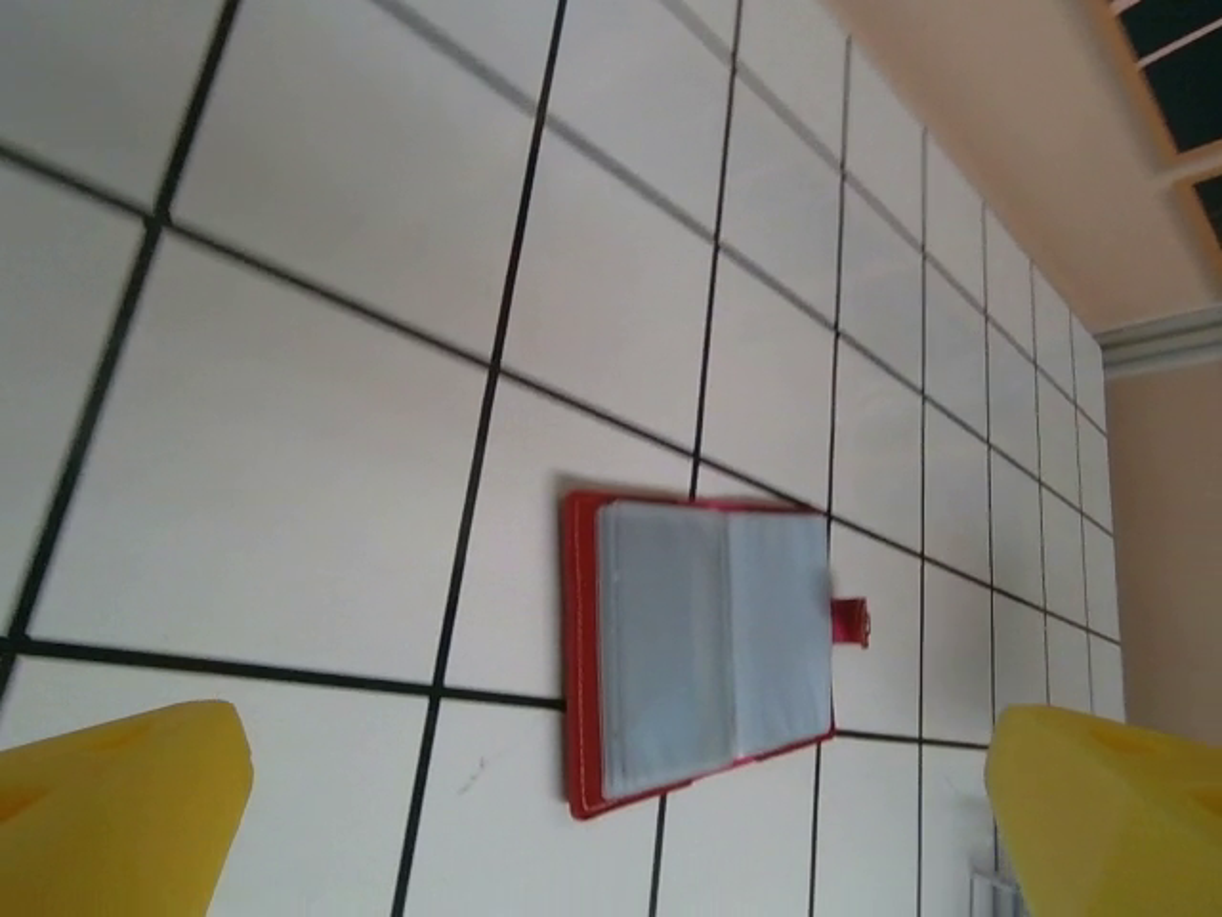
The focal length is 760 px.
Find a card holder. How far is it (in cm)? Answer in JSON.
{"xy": [697, 652], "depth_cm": 27.6}
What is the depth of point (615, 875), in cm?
25.0
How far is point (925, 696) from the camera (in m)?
0.413
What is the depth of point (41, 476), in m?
0.158
